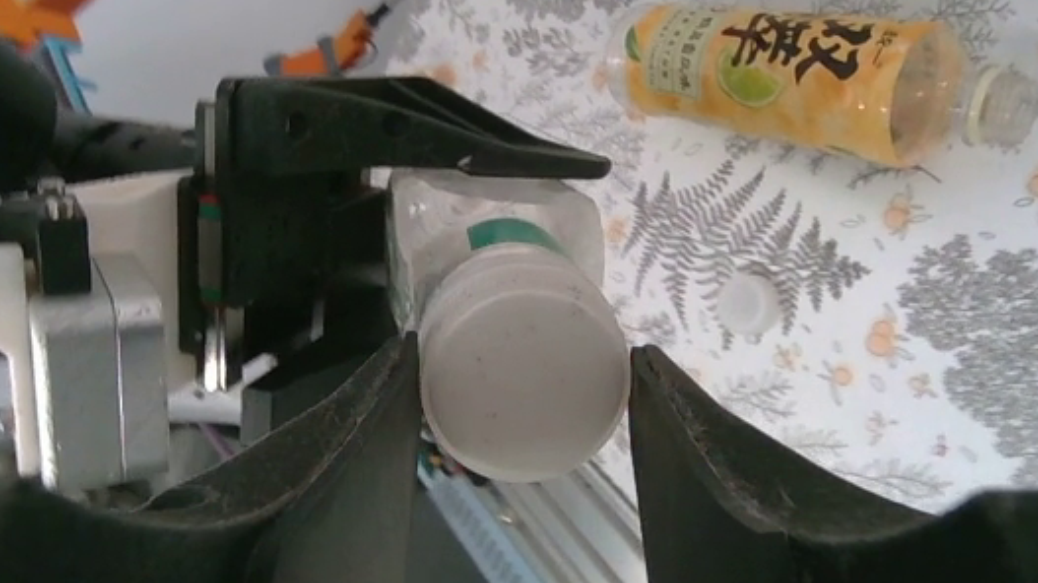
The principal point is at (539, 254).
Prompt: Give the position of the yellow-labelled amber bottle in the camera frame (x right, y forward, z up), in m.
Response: (0.115, 0.338, 0.076)

